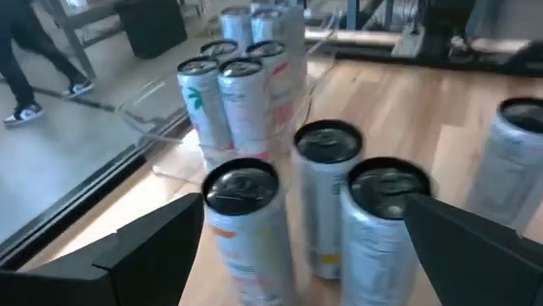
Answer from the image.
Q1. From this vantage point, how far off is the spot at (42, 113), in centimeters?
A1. 277.1 cm from the camera.

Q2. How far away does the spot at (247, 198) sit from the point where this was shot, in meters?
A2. I'd estimate 0.207 m.

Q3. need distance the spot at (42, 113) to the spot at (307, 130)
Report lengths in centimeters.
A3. Best guess: 324.5 cm.

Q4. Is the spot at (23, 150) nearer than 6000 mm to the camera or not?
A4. yes

